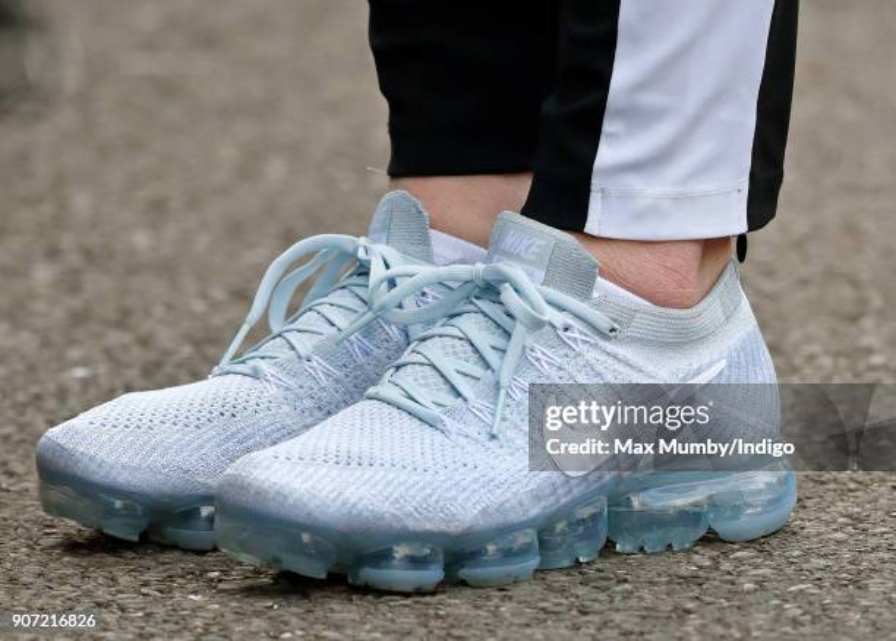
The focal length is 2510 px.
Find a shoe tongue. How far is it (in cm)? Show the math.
Pixel: (543, 255)
Opposite edges: (494, 227), (593, 283)
Size in the image = √((593 - 494)² + (283 - 227)²) = 114 px
Physical size ≈ 5.1 cm
Depth = focal length · physical size / size in the image = 2510 · 5.1 / 114 = 112.3 cm
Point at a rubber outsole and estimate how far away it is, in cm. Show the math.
Pixel: (538, 543)
Opposite edges: (221, 548), (792, 504)
Size in the image = √((792 - 221)² + (548 - 504)²) = 573 px
Physical size ≈ 25.4 cm
Depth = focal length · physical size / size in the image = 2510 · 25.4 / 573 = 111.3 cm
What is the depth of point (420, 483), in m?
1.070
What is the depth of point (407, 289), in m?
1.134
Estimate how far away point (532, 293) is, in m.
1.100
